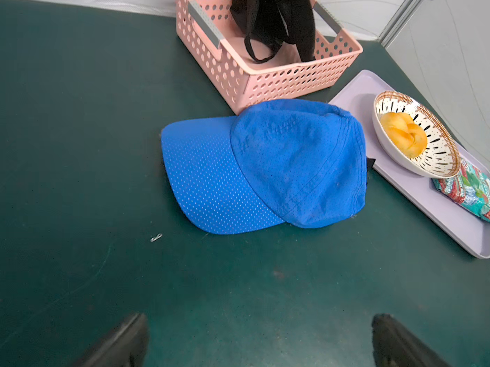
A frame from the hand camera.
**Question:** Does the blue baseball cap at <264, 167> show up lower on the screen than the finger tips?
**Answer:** no

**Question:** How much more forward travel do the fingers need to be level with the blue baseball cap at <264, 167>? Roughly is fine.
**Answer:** about 19 centimetres

